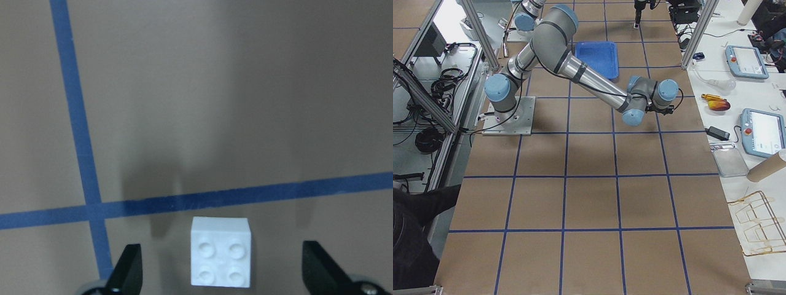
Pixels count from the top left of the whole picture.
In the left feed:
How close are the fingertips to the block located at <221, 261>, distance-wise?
approximately 0.9 cm
